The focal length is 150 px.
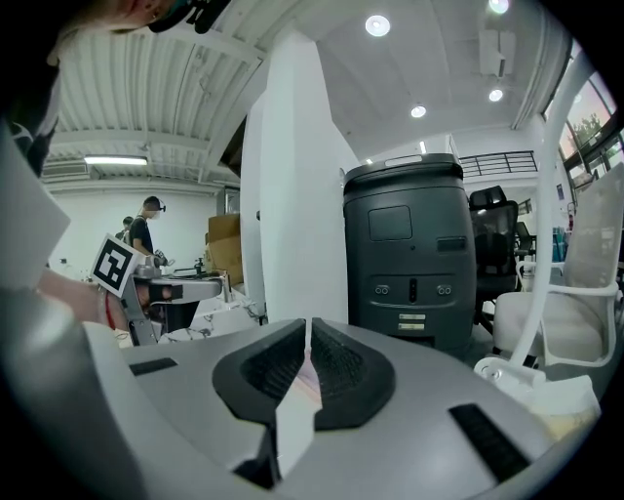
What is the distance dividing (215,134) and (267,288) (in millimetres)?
2338

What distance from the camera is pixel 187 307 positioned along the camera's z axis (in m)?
0.167

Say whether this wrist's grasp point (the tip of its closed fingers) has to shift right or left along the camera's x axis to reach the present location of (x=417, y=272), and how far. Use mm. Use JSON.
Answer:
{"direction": "right", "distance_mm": 386}

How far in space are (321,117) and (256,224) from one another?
0.949 meters

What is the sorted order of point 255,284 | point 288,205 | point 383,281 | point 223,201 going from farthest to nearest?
point 223,201 → point 255,284 → point 383,281 → point 288,205

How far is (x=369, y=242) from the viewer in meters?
0.554

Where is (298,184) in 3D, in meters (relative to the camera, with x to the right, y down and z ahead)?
(-0.037, -0.180, 0.399)

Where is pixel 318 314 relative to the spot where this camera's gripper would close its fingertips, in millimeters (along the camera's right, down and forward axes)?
(27, 153, 321)

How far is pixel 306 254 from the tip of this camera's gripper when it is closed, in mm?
303

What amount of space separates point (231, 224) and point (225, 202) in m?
0.946

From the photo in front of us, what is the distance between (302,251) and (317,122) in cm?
51.2

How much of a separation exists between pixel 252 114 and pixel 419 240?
6.529ft

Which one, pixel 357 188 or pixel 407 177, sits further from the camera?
pixel 357 188

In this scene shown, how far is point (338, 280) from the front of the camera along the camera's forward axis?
20.14 inches

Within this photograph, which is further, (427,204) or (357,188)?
(357,188)

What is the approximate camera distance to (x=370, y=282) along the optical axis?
54.9 cm

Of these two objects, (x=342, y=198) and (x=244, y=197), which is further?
(x=244, y=197)

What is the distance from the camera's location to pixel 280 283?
1.455ft

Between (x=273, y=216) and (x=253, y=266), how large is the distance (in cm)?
89.7

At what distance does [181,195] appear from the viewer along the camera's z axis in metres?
2.149

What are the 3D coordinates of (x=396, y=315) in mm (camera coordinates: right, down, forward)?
(324, 263, 491)

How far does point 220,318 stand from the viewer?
477 mm

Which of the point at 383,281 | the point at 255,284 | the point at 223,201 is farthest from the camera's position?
the point at 223,201

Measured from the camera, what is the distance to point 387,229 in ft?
1.685

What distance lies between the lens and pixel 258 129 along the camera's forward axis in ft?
4.106

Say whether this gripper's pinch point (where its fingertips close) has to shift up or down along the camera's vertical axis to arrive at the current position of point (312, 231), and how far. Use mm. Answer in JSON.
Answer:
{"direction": "up", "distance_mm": 98}

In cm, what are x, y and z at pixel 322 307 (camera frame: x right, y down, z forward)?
(3.2, 18.7, 44.3)
